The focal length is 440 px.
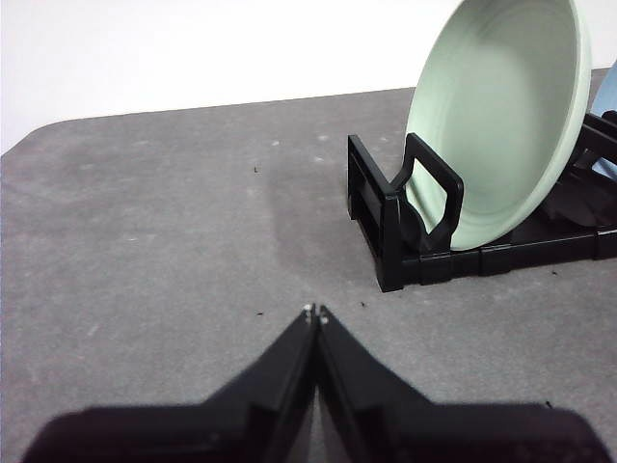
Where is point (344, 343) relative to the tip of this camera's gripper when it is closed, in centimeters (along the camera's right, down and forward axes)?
(0.7, -0.1, -3.0)

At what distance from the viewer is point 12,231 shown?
0.422 m

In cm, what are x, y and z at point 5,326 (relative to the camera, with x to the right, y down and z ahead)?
(-22.0, 6.7, 31.1)

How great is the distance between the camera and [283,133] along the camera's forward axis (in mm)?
604

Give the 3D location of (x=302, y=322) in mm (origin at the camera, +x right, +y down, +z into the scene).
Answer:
(-4, 24, 116)

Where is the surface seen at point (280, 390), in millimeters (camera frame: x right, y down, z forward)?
(-7, 30, 83)

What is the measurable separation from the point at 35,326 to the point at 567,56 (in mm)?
385

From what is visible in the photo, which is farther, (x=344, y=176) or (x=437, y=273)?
(x=344, y=176)

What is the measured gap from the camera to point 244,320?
30.2 cm

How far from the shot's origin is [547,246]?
327mm

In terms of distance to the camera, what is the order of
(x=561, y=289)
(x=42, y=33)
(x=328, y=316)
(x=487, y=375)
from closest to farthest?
(x=328, y=316) → (x=487, y=375) → (x=561, y=289) → (x=42, y=33)

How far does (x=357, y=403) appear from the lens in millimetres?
77

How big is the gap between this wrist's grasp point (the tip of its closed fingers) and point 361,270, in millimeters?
213

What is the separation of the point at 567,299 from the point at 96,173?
0.504 metres

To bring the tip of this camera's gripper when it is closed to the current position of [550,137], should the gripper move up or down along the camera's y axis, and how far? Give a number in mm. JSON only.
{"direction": "up", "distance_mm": 84}

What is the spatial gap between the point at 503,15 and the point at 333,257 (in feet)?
0.728

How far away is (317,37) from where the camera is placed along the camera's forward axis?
2.306 ft

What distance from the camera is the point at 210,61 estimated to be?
2.300ft

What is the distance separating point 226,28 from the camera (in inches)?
26.77

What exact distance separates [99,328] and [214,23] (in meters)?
0.536

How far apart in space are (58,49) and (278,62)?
0.332 meters

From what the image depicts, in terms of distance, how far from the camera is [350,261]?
35.3 cm

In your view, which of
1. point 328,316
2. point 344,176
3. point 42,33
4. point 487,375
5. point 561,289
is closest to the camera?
point 328,316

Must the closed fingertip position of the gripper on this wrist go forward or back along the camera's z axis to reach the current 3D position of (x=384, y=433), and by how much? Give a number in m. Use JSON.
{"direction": "back", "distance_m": 0.080}

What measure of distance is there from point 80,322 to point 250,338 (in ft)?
0.407

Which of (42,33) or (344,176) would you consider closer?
(344,176)

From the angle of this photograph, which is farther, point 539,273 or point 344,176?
point 344,176
